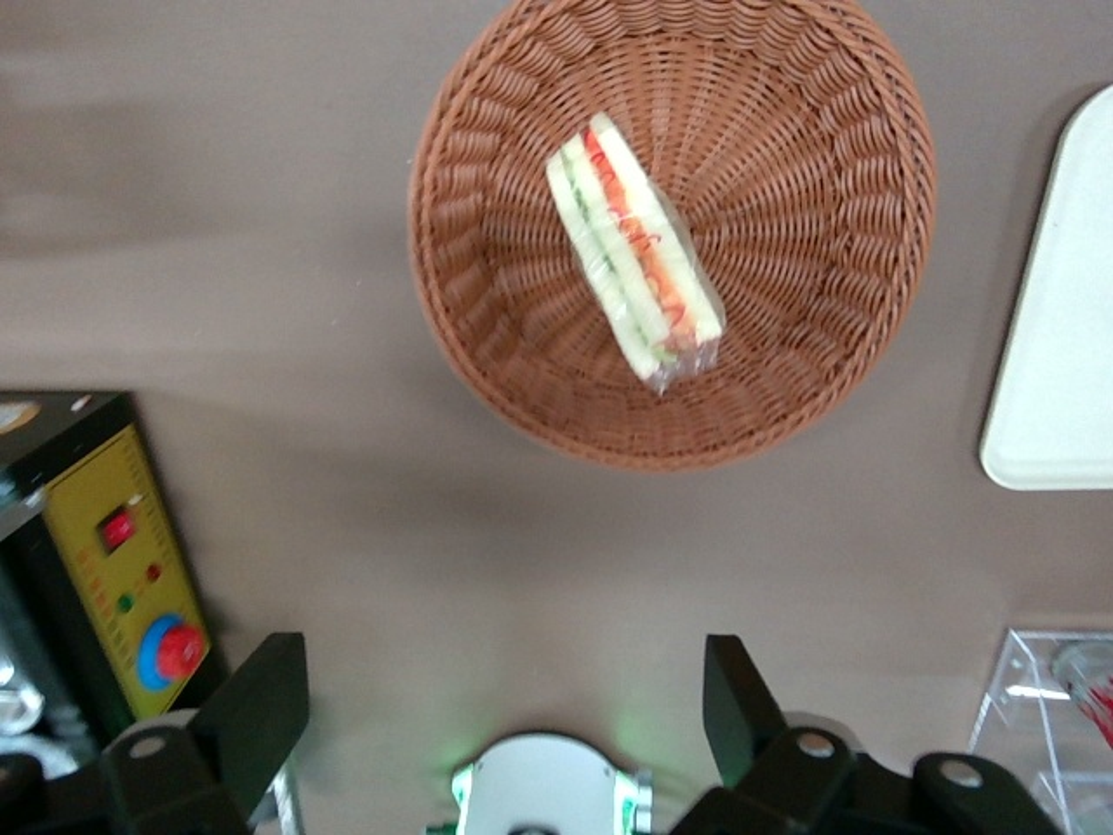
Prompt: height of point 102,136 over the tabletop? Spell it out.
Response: zero inches

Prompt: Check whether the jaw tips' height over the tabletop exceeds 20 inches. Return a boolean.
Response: false

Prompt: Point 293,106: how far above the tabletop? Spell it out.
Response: zero inches

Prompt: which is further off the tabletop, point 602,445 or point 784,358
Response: point 602,445

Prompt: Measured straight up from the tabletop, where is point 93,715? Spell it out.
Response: five inches

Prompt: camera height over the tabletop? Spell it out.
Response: eighteen inches

